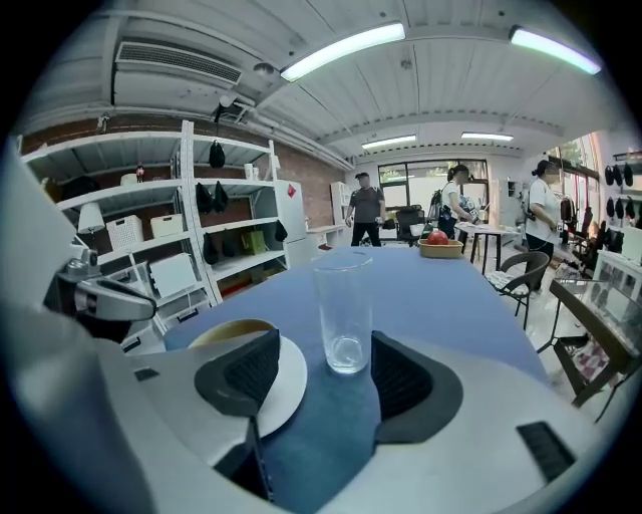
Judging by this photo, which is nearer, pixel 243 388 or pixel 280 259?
pixel 243 388

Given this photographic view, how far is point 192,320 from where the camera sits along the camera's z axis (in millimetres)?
270

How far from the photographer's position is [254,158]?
1.651m

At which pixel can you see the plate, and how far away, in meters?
[285, 375], 0.149 meters

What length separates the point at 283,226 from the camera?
1.749m

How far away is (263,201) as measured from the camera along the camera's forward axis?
73.93 inches

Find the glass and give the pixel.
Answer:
[345, 311]

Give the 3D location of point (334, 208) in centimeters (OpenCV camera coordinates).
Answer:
(30.9, -137.6, 414.6)

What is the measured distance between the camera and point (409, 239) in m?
2.858

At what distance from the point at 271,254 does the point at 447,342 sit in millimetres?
1820

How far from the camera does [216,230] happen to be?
1.155 metres

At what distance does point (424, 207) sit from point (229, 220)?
5011 millimetres

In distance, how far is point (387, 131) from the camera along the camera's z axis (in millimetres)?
2761

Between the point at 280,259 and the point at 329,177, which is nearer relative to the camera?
the point at 280,259

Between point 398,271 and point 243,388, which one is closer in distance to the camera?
point 243,388

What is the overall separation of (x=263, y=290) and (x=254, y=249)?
60.59 inches

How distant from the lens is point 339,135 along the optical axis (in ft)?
9.388

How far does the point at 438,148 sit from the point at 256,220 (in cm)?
519.8

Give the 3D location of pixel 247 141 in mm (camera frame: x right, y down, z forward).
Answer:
(-1181, -1796, 1859)
